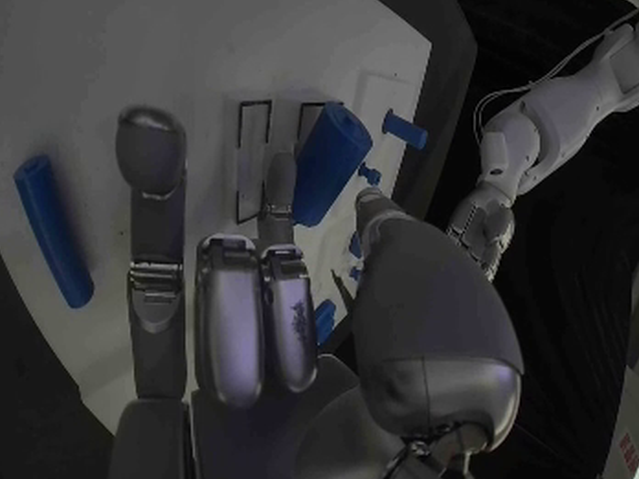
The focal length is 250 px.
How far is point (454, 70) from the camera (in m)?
0.407
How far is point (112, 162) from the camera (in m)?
0.083
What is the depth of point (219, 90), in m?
0.109
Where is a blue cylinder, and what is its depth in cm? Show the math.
Pixel: (336, 144)
Endpoints: (299, 150), (346, 182)
Apparent size = √((346 - 299)² + (182 - 150)²) = 57 px
Actual size ≈ 3.2 cm
Depth = focal length · actual size / apparent size = 250 · 3.2 / 57 = 14.0 cm
